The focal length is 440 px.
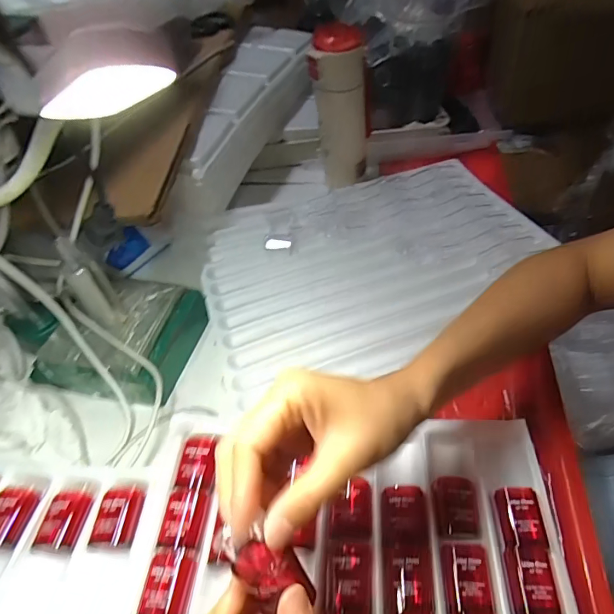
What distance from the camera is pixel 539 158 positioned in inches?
45.36

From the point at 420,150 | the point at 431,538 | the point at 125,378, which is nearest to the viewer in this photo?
the point at 431,538

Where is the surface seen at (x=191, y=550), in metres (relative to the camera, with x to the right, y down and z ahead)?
(-0.082, 0.177, 0.323)

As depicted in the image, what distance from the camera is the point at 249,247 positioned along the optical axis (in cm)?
55.1

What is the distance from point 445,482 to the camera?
0.32 m

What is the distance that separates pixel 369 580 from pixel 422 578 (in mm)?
36

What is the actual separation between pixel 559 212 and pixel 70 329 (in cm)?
115.7

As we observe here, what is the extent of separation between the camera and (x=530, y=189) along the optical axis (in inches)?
45.64

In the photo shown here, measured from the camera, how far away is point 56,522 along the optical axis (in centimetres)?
33.8

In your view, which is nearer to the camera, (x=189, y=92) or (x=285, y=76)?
(x=189, y=92)

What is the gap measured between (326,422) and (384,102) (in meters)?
0.61

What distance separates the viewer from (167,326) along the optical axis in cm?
46.3

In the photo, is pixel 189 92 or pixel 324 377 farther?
pixel 189 92

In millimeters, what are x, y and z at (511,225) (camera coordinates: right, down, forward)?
(244, -96, 497)

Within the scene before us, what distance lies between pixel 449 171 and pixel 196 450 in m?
0.49

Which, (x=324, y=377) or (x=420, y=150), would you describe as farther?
(x=420, y=150)

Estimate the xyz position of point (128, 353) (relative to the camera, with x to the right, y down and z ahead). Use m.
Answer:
(-0.164, 0.045, 0.430)

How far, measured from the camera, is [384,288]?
1.564ft

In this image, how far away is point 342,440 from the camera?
0.22 metres

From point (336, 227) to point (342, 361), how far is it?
20.0 cm

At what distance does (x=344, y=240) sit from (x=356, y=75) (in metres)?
0.21

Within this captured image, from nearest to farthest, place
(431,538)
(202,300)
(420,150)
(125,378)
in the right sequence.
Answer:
(431,538) → (125,378) → (202,300) → (420,150)

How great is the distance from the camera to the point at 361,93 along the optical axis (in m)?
0.58
